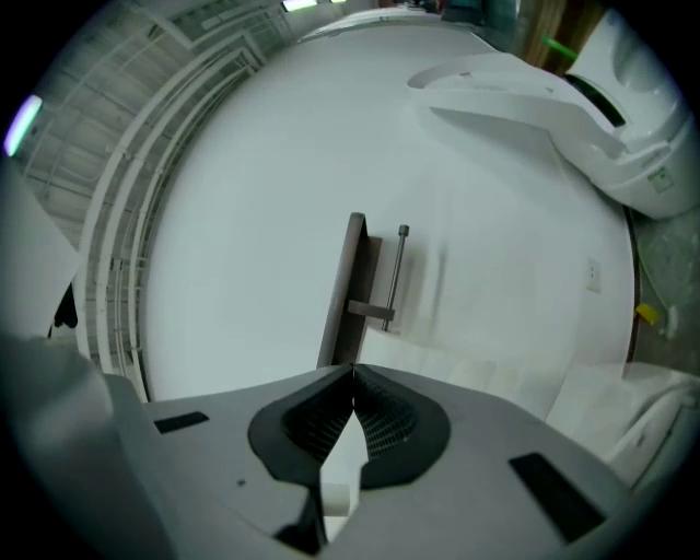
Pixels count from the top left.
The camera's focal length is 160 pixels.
How far away from the viewer does the holder at (351, 287) sit in centimetres? No need to be exact. Digits only.
25
Compare the surface at (347, 216) with the surface at (450, 230): which one is closer to the camera?
surface at (450, 230)
From this vantage point, how far off is the surface at (462, 171) in centimetres? No need to be exact. Digits only.
31
